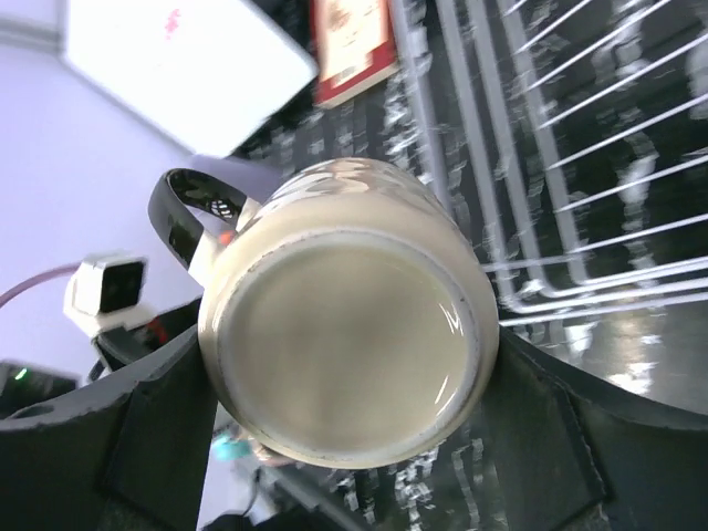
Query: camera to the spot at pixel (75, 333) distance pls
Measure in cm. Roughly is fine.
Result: 73
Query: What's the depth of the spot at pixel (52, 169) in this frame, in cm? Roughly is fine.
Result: 71
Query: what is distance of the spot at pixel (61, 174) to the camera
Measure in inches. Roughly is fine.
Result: 28
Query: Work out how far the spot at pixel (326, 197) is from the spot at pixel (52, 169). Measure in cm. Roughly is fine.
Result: 80
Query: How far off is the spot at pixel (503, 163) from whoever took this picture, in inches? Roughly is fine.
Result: 14
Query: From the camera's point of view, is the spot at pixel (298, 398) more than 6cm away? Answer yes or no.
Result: yes
